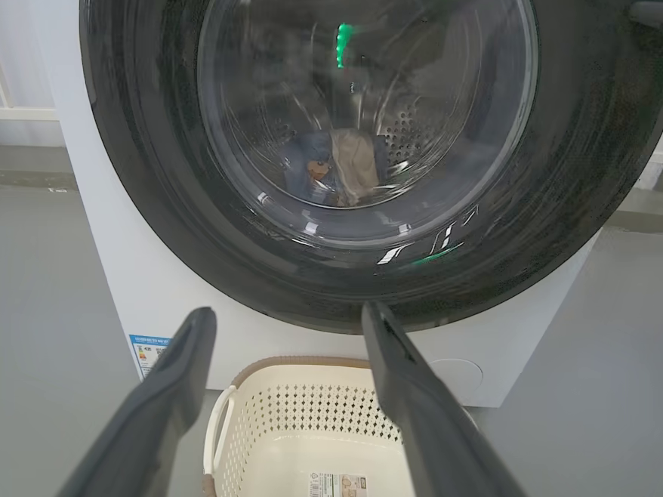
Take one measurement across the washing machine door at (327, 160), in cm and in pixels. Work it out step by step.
Real size ≈ 46.1 cm
Edge pixels: (110, 160), (647, 160)
Size in pixels = 647 − 110 = 537 px
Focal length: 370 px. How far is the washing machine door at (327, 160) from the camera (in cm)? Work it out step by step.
Distance = focal length × real size / size in pixels = 370 × 46.1 / 537 = 31.8 cm
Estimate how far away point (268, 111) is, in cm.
35.3
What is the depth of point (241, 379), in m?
0.449
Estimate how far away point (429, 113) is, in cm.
33.9
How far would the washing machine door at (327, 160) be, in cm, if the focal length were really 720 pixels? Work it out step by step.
Distance = focal length × real size / size in pixels = 720 × 46.1 / 537 = 61.8 cm
